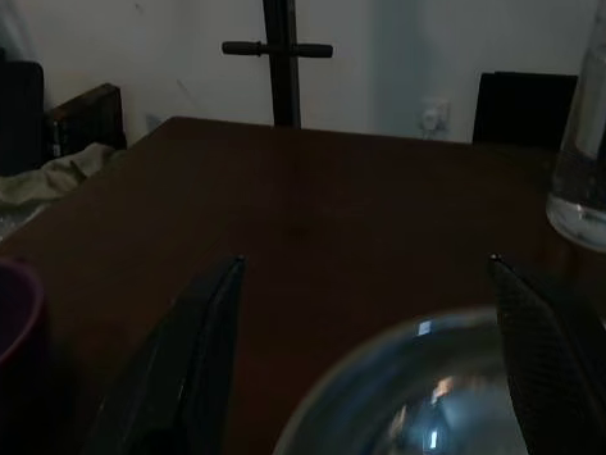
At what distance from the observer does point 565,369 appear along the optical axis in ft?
0.251

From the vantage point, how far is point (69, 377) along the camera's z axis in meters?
0.277

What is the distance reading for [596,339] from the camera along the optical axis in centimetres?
7.7

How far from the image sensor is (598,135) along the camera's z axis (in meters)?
0.293

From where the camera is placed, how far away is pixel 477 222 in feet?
1.248

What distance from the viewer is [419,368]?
203 millimetres

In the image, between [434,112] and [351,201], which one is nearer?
[351,201]

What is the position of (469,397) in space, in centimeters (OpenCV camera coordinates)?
(6.1, 6.3, 19.4)

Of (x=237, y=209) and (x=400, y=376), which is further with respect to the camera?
(x=237, y=209)

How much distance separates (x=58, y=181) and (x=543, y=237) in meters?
0.887

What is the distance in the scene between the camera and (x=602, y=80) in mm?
280

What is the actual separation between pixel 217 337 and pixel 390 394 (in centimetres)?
13.0

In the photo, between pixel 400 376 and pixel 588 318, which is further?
pixel 400 376

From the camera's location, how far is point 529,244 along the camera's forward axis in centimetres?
35.7

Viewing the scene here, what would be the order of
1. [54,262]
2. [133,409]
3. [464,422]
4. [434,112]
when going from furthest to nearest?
[434,112] > [54,262] > [464,422] > [133,409]

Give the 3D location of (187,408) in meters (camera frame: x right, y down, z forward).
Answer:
(-0.015, 0.024, 0.070)

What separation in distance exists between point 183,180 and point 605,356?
16.25 inches

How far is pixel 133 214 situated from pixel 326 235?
15.5cm

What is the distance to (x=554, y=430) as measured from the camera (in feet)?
0.260

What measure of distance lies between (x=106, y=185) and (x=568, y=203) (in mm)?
362

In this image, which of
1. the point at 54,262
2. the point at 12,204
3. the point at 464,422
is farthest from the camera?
the point at 12,204

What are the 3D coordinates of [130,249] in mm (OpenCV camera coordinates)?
(-123, 15, 375)

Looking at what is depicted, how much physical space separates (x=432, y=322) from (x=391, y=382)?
32mm
